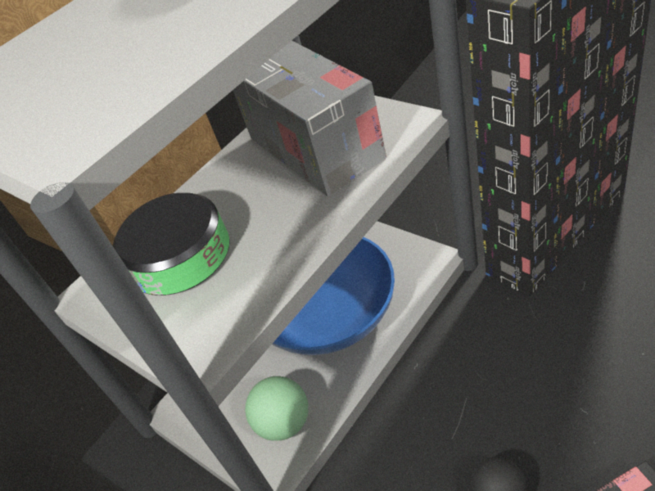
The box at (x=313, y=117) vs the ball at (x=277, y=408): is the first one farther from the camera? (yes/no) No
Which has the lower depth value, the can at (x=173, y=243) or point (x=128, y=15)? Point (x=128, y=15)
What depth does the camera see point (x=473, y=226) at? 66.2 centimetres
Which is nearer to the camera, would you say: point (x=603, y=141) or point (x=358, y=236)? Point (x=358, y=236)
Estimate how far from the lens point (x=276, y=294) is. 46.8 centimetres
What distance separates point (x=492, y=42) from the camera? 48.5 centimetres
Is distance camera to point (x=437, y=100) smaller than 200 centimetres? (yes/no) Yes
